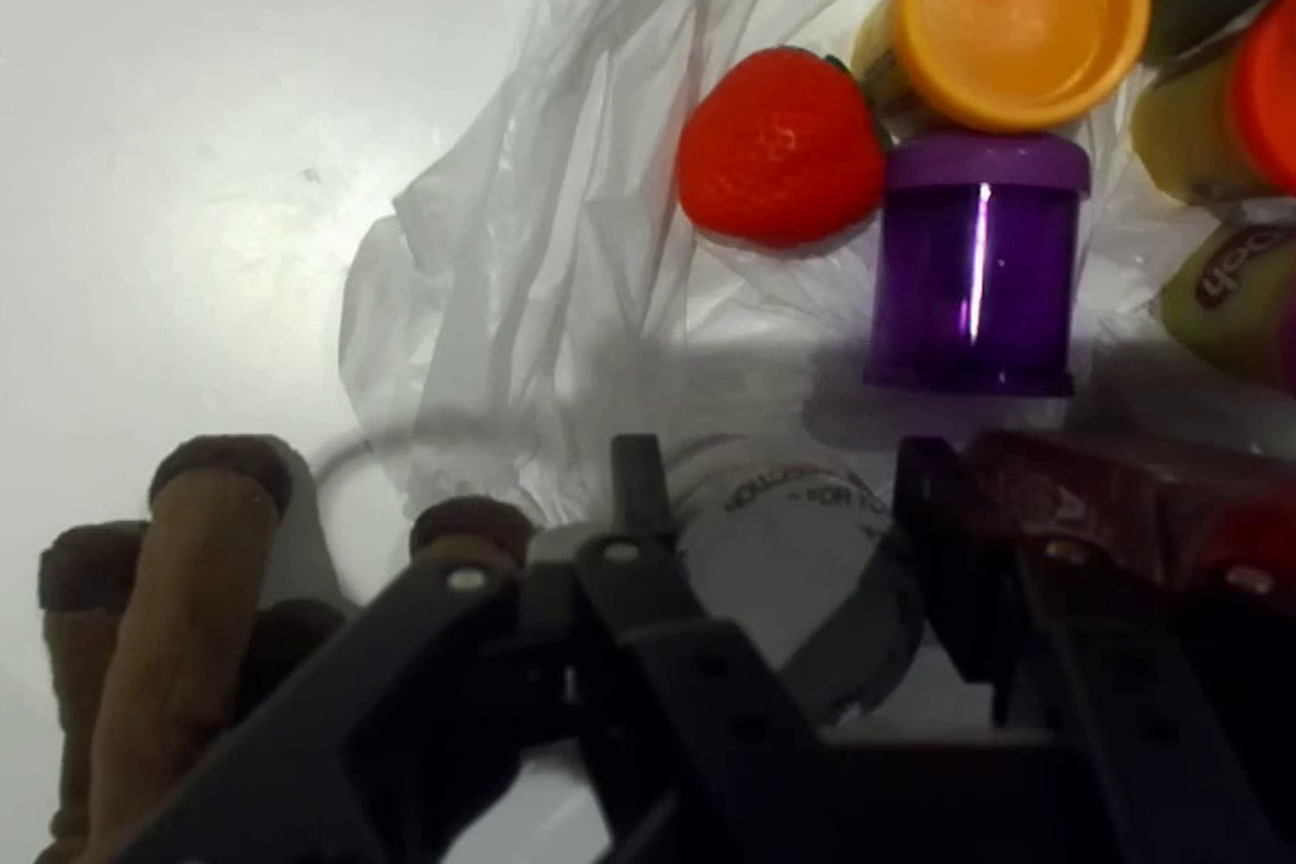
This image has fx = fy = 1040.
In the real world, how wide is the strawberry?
4.5 centimeters
